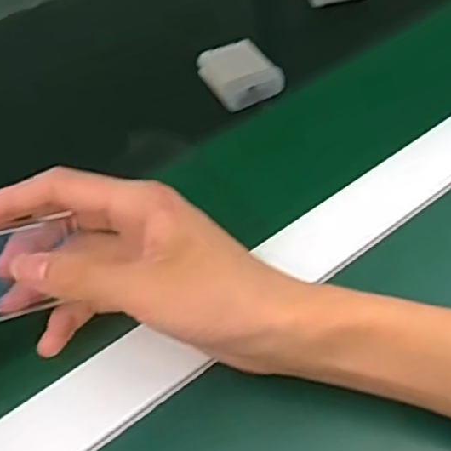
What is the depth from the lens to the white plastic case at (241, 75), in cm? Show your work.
Edges: (209, 89), (273, 62)
Physical size parallel to the image plane: about 4.9 cm
Size in pixels = sqrt((273 - 209)^2 + (89 - 62)^2) = 69 px
Focal length: about 640 px
Depth = focal length * physical size / size in pixels = 640 * 4.9 / 69 = 45.4 cm
